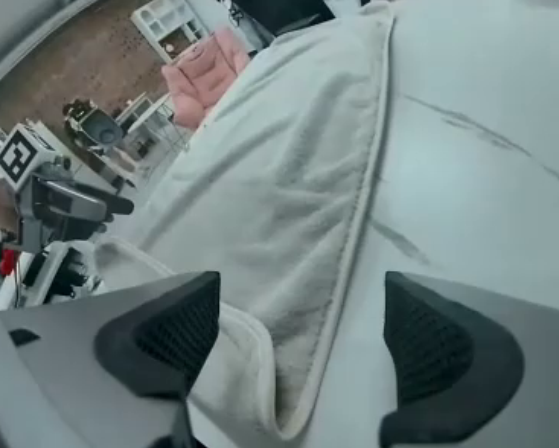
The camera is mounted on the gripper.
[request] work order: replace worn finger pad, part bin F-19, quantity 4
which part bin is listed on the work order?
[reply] the part bin listed is F-19.
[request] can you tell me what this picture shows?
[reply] a wrist camera view of an open gripper over a pale cloth spread on a white marbled surface, with another gripper-like device on the left and a pink armchair in the background.
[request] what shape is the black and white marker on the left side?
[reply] the marker is square.
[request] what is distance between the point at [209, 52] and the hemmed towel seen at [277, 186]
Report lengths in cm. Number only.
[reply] 183.9
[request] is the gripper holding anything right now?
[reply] no, the gripper's jaws are open with nothing held between them.
